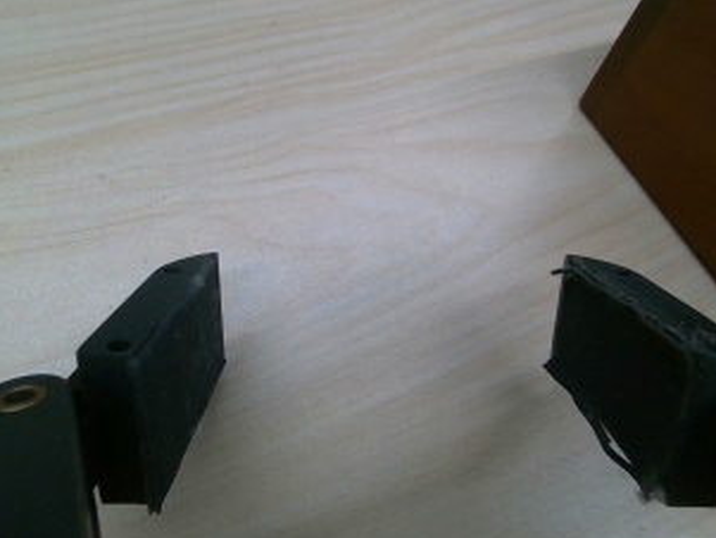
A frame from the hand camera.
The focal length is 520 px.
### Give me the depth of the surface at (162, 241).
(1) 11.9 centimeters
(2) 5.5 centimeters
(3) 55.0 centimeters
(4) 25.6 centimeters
1

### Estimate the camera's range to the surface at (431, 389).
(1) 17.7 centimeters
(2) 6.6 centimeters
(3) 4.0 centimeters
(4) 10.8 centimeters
4

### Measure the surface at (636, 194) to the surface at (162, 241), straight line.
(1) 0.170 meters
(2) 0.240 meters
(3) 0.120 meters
3

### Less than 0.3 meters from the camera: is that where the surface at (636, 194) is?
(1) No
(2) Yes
2

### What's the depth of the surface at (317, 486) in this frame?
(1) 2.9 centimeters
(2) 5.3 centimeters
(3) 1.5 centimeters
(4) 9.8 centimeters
4

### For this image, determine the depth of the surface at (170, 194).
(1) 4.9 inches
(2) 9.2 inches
1

